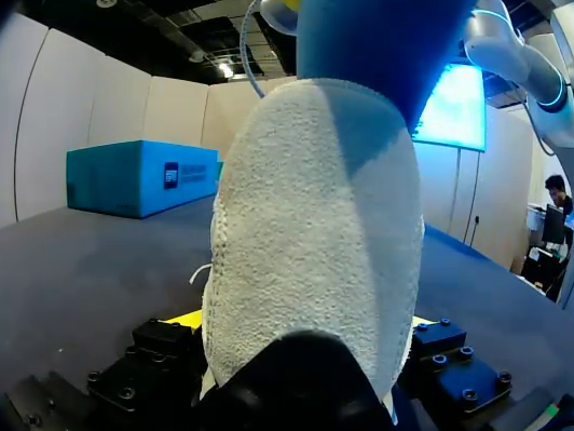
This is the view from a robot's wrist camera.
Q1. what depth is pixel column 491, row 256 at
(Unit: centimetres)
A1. 170.3

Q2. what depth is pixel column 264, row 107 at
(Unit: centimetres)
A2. 5.5

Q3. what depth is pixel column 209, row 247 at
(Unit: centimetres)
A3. 27.2

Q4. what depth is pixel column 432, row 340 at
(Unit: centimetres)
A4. 5.8

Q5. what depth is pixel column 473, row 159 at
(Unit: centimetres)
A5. 168.0

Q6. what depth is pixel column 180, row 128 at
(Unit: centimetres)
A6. 239.3

